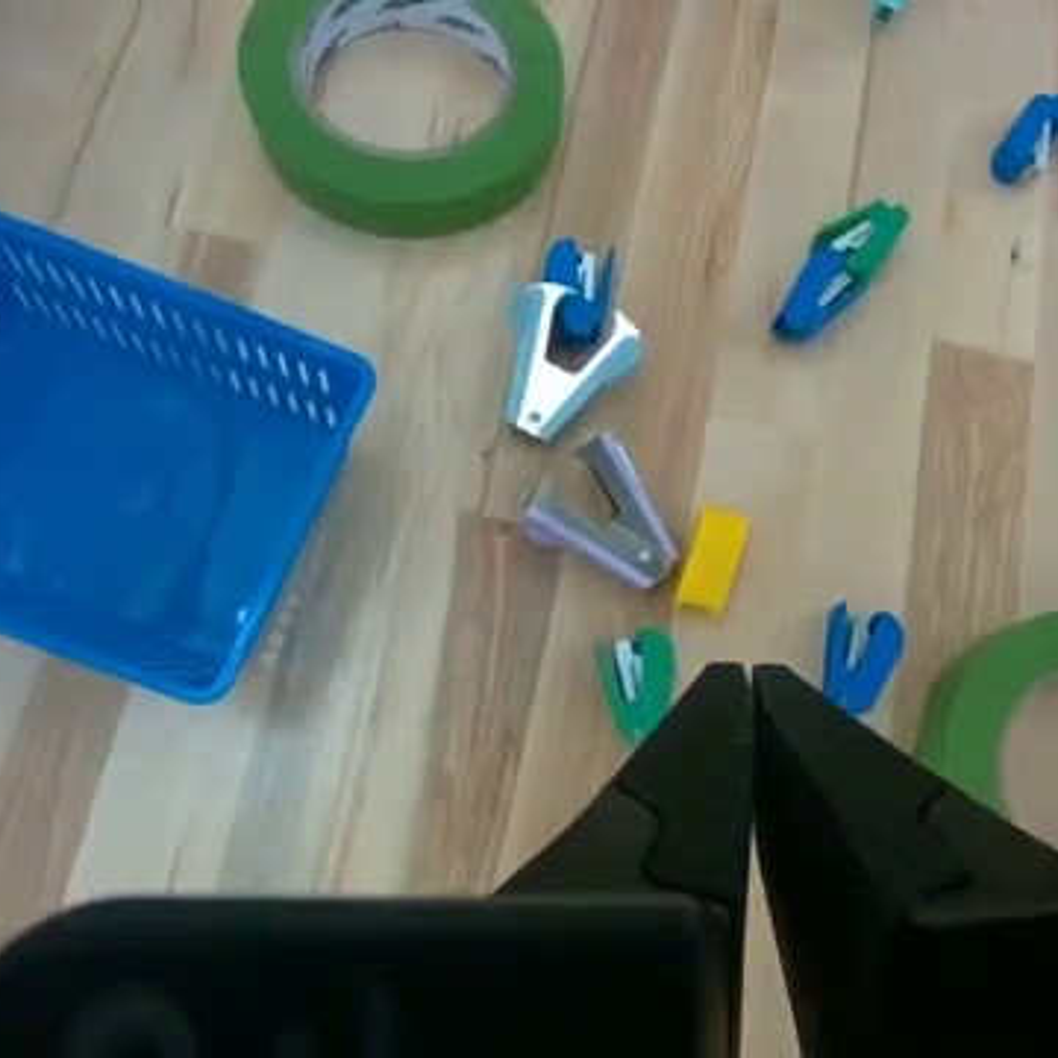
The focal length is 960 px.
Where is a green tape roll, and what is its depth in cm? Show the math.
Pixel: (427, 192)
Opposite edges: (254, 119), (559, 119)
Apparent size = 559 − 254 = 305 px
True size ≈ 11.1 cm
Distance from the camera = focal length × true size / apparent size = 960 × 11.1 / 305 = 34.9 cm
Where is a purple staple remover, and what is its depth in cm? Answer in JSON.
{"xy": [630, 545], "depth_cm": 33.7}
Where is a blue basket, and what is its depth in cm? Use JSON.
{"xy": [33, 442], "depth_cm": 32.1}
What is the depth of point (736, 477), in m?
0.365
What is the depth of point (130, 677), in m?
0.258
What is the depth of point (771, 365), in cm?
38.0
